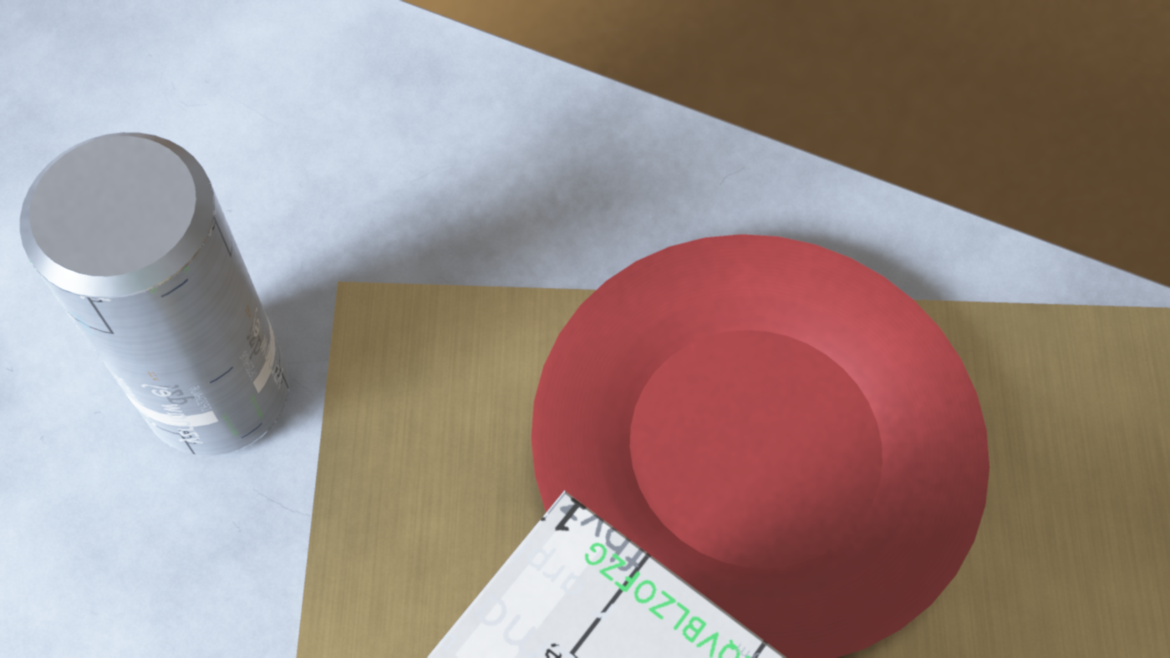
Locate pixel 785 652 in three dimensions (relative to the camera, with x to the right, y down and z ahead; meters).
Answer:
(0.066, 0.107, 0.440)

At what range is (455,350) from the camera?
19.60 inches

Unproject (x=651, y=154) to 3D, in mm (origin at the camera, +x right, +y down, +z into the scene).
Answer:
(27, -70, 538)

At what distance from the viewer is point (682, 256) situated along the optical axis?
1.648 ft

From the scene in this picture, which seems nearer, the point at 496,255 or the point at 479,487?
the point at 479,487

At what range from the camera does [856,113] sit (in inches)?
55.53

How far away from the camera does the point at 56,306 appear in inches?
19.72

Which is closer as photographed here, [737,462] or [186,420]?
[186,420]

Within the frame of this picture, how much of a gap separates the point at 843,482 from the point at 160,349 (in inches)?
9.38

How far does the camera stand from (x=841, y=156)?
1386 millimetres

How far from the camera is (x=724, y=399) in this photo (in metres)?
0.49

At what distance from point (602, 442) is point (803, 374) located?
0.264 feet

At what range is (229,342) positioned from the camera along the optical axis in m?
0.41

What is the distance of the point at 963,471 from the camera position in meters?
0.47

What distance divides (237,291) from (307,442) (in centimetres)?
9.3

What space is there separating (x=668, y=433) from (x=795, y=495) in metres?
0.05

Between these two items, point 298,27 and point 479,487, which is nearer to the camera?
point 479,487
